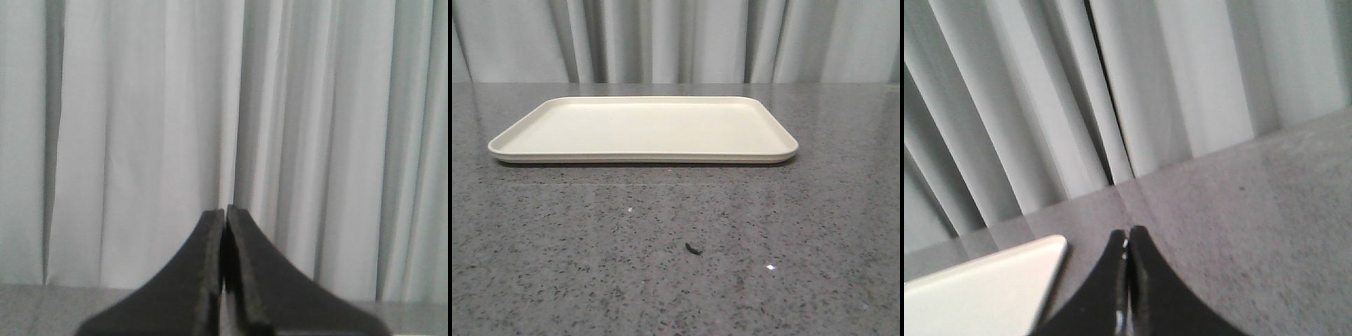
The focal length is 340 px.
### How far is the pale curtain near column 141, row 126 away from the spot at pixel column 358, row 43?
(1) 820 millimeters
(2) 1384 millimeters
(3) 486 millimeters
3

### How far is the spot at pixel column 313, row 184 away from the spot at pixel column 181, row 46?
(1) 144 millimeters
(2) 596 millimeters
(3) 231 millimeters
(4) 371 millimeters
4

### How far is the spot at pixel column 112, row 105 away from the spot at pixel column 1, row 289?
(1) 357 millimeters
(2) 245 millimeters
1

